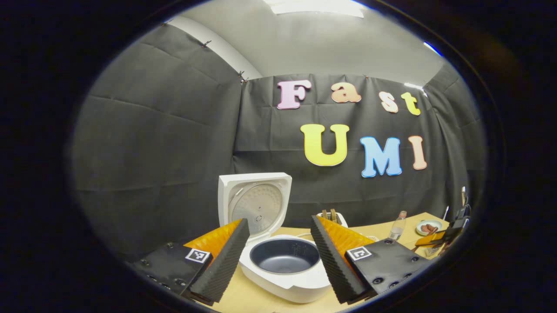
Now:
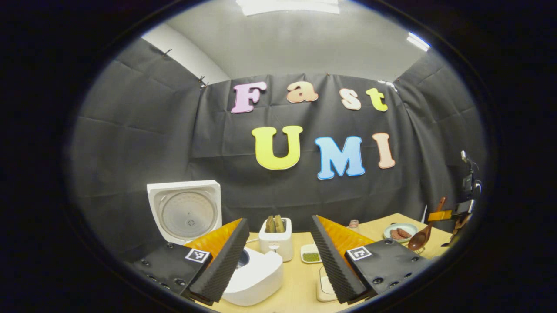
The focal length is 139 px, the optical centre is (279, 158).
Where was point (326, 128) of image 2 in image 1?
[368, 128]
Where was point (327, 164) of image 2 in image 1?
[370, 163]
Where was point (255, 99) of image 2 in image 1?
[301, 96]
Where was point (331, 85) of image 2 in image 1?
[371, 88]
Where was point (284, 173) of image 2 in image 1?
[330, 170]
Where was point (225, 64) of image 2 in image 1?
[258, 63]
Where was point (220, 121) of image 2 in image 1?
[266, 116]
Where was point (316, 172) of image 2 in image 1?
[360, 170]
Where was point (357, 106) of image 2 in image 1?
[395, 109]
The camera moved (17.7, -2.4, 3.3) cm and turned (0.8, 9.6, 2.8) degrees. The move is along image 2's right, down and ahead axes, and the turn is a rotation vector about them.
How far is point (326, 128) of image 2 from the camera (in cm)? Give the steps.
Match in image 1: (368, 128)
Lens distortion: too large to triangulate
Depth by eye ≈ 92.4 cm
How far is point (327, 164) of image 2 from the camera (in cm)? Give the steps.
Match in image 1: (370, 163)
Lens distortion: too large to triangulate
Depth by eye ≈ 88.2 cm
